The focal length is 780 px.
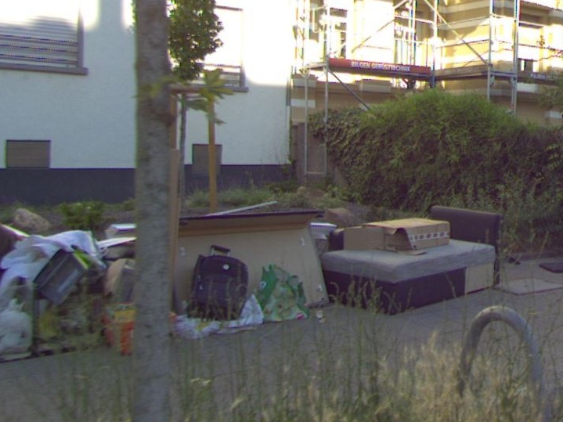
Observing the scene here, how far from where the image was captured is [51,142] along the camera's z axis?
40.2ft

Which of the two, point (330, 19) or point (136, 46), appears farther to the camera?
point (330, 19)

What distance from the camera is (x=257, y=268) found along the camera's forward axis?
6465 millimetres

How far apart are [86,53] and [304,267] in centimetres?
695

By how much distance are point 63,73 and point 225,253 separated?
7.07 m

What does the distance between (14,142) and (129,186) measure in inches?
66.2

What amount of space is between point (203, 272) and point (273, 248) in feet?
2.80

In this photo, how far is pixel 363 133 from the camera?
522 inches

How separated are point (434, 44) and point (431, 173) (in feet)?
15.7

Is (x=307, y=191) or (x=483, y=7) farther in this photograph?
(x=483, y=7)

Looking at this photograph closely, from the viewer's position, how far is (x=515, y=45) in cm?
1606

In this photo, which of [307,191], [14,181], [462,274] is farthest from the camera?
[307,191]

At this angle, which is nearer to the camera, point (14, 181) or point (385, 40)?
point (14, 181)

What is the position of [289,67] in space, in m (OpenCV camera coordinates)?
(0.19, -2.70, 15.47)

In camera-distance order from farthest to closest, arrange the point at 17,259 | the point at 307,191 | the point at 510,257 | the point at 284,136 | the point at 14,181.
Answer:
the point at 284,136
the point at 307,191
the point at 14,181
the point at 510,257
the point at 17,259

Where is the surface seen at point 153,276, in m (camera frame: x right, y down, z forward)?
(-0.88, 0.45, 5.99)

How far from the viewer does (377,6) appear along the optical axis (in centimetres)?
1637

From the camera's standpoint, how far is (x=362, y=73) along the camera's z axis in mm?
16387

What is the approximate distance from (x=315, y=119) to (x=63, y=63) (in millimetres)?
4470

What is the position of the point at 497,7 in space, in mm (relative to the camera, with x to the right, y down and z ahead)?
(4609, -4214, 16031)

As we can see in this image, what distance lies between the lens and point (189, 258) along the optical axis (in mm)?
6266

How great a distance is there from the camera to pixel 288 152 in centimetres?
1563

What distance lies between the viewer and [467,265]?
279 inches
